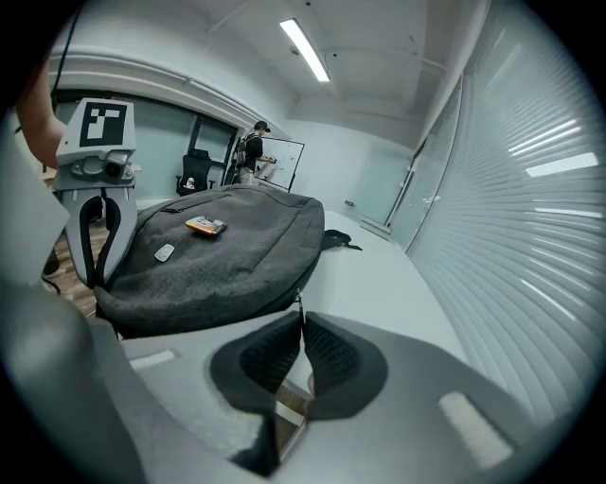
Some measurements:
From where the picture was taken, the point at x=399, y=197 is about 234.5 centimetres away.
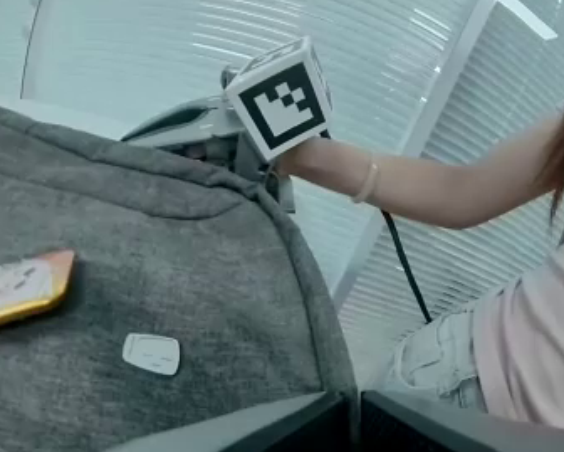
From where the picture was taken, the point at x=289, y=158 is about 25.3 centimetres away.
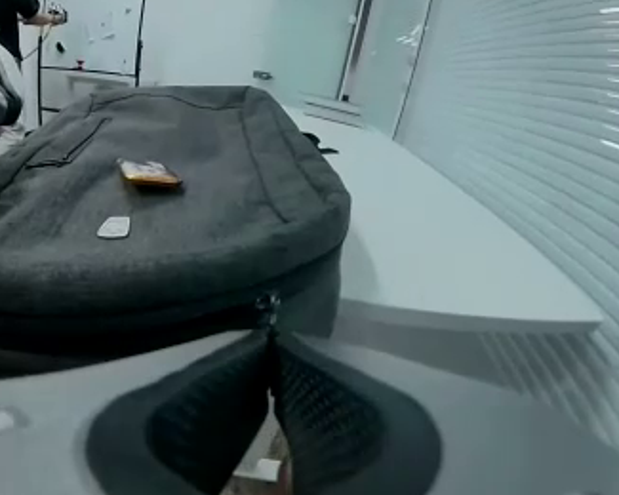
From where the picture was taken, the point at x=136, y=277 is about 9.6 centimetres away.
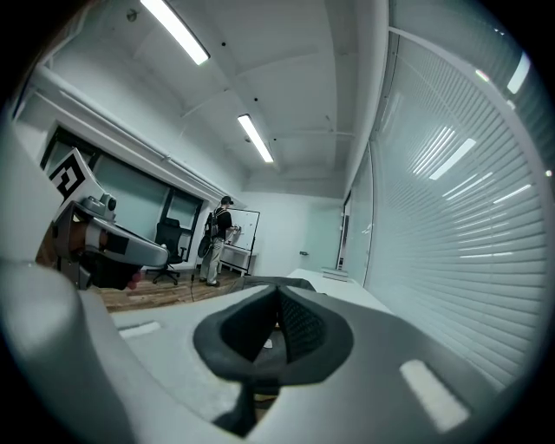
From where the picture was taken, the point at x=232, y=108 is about 207.1 centimetres away.
